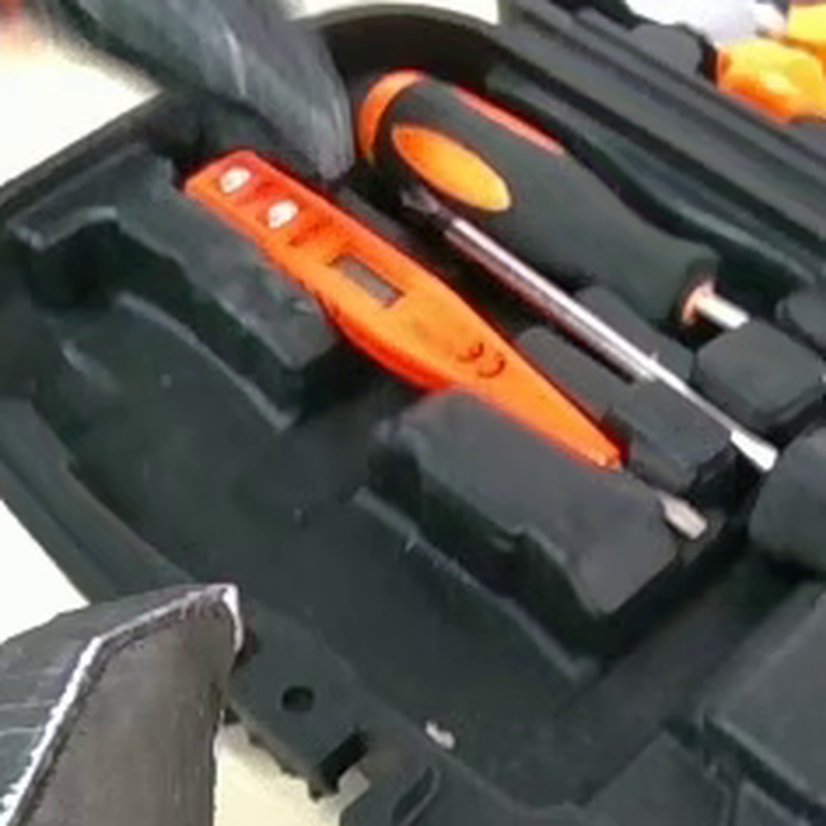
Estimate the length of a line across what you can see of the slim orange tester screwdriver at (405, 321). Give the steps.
Physical size ≈ 1.9 cm
Edge pixels: (375, 361), (436, 280)
Size in pixels = √((436 − 375)² + (361 − 280)²) = 101 px
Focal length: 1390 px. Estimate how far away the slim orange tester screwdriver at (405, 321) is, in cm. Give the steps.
Distance from the camera = focal length × physical size / size in pixels = 1390 × 1.9 / 101 = 26.1 cm
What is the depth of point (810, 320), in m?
0.250
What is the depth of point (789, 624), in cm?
21.3
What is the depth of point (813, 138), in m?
0.272
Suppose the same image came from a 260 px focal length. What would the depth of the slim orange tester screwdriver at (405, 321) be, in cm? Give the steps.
Distance from the camera = focal length × physical size / size in pixels = 260 × 1.9 / 101 = 4.9 cm
